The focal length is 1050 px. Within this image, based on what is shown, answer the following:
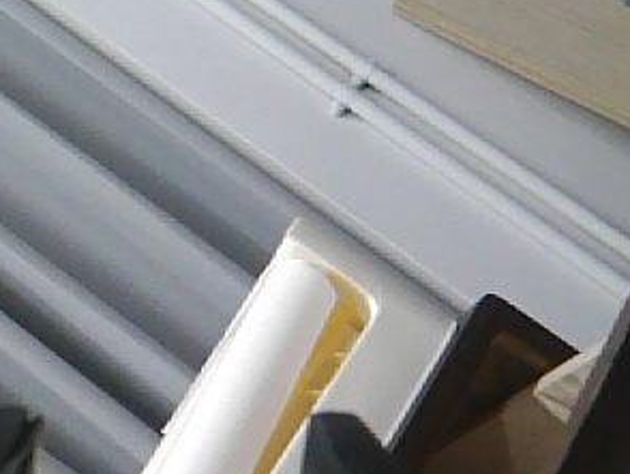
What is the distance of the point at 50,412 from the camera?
0.93 meters

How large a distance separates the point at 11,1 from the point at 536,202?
2.023 feet

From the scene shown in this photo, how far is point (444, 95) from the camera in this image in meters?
1.18

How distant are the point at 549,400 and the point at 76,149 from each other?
0.76 m

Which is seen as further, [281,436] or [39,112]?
[39,112]

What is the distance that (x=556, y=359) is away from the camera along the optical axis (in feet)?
1.35

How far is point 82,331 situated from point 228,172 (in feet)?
0.82

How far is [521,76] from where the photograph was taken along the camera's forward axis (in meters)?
1.18

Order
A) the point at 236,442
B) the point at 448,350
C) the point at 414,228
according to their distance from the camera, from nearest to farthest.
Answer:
the point at 236,442 < the point at 448,350 < the point at 414,228

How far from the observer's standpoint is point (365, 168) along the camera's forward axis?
44.65 inches

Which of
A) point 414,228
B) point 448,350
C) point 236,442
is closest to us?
point 236,442

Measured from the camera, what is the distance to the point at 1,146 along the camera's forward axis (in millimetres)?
1073

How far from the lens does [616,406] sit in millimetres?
285

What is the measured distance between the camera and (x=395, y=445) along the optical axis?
1.227 ft

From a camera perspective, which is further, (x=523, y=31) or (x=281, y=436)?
(x=523, y=31)

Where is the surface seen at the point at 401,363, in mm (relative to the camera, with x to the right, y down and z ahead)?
(31, 46, 396)

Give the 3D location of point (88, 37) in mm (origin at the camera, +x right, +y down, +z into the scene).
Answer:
(-252, -223, 1154)

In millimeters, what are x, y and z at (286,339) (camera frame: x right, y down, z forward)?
(-11, 37, 387)

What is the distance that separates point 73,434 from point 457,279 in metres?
0.41

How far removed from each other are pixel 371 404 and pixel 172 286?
691 mm

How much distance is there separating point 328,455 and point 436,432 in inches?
11.32

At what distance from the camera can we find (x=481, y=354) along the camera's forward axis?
40.1 cm

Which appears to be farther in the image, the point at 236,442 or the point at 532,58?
the point at 532,58
